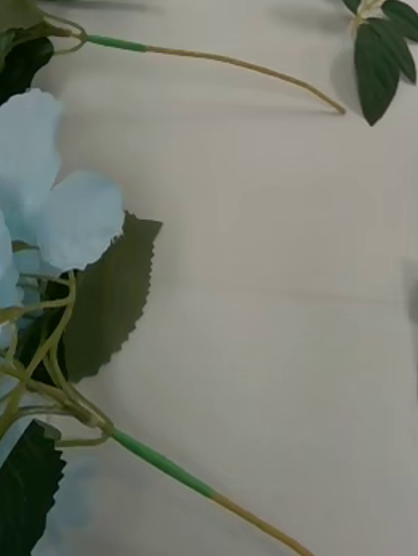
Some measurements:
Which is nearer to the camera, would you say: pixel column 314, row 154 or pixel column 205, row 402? pixel column 205, row 402
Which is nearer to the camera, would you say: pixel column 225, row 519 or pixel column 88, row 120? pixel column 225, row 519
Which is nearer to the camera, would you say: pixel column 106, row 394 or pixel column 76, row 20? pixel column 106, row 394
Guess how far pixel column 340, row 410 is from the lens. 12.1 in
